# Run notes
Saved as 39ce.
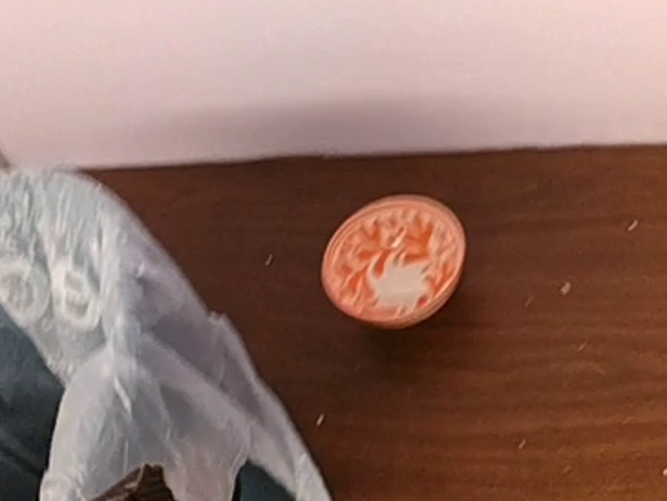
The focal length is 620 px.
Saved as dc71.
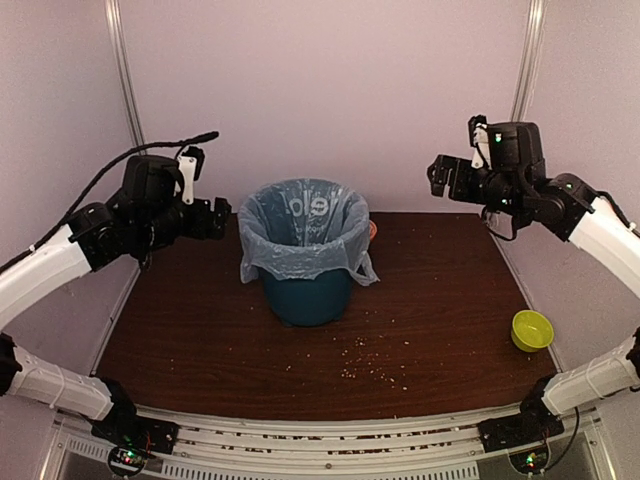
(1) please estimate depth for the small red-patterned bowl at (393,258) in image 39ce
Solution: About 536 mm
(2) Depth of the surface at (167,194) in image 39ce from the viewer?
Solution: About 717 mm
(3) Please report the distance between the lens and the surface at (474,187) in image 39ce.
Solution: About 576 mm
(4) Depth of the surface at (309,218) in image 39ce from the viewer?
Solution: About 620 mm
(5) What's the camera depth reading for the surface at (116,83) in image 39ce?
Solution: About 678 mm
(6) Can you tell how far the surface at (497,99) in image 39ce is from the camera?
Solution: About 556 mm
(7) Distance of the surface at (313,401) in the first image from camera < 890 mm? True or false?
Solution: True
